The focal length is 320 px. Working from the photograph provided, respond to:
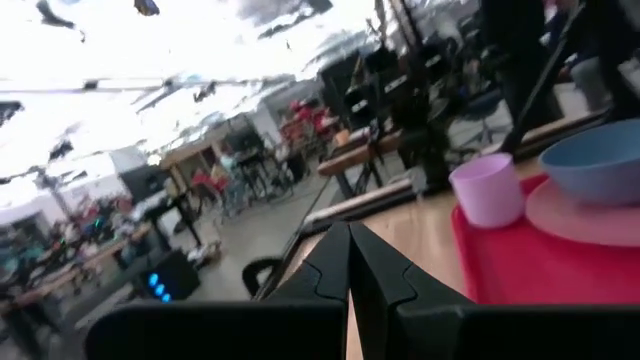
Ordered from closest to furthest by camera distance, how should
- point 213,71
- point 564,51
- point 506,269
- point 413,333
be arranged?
1. point 413,333
2. point 506,269
3. point 564,51
4. point 213,71

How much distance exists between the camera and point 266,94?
5098 millimetres

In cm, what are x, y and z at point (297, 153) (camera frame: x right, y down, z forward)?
(-40.4, -48.2, 532.6)

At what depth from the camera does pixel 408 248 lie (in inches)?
22.00

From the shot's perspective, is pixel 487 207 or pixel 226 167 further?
pixel 226 167

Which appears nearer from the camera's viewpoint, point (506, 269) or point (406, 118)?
point (506, 269)

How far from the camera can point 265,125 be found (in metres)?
5.226

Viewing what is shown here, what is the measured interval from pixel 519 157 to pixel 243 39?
4.831 metres

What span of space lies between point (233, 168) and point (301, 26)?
7.952 feet

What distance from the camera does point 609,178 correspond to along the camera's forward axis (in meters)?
0.339

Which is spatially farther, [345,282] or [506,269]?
[506,269]

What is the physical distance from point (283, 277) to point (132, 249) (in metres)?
3.537

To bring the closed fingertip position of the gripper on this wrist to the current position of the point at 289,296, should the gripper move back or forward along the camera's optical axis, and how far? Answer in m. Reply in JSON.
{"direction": "back", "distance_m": 0.049}

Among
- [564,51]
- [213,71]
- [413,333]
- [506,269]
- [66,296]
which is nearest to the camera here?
[413,333]

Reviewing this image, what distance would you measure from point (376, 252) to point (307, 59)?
5134 mm

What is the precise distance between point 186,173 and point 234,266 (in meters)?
2.145

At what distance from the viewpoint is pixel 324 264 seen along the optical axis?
0.241 feet

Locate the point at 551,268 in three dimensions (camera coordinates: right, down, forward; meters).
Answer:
(0.258, 0.096, 0.360)

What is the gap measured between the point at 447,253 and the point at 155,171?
4339 mm

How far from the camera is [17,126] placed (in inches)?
147.62

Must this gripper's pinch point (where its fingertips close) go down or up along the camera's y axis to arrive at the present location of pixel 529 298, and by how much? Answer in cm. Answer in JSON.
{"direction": "down", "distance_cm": 10.3}

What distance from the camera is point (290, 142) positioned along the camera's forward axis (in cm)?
528.8

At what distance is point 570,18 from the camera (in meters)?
0.599

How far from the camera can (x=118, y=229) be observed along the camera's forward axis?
3.615 metres

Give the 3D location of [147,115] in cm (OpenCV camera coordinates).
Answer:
(-258.2, -99.6, 475.5)

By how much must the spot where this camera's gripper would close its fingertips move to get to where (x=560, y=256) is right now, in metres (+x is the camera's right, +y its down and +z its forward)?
(0.265, 0.066, 0.259)

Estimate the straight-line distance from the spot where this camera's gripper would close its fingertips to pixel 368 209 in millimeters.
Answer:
695
